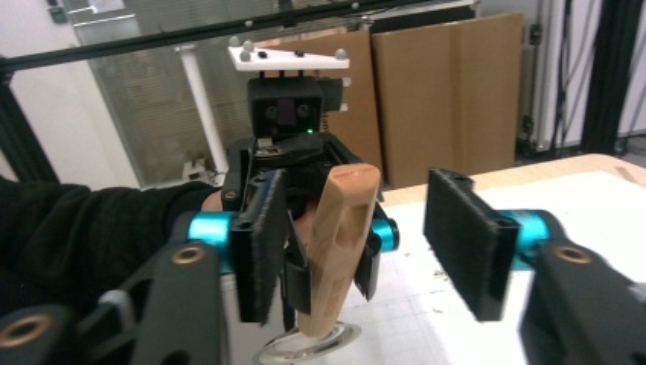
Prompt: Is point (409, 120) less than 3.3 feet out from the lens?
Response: nope

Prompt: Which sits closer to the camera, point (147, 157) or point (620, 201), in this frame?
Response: It's point (620, 201).

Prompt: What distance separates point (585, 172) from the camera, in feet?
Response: Approximately 1.8 feet.

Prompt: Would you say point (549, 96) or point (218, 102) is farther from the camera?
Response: It would be point (218, 102).

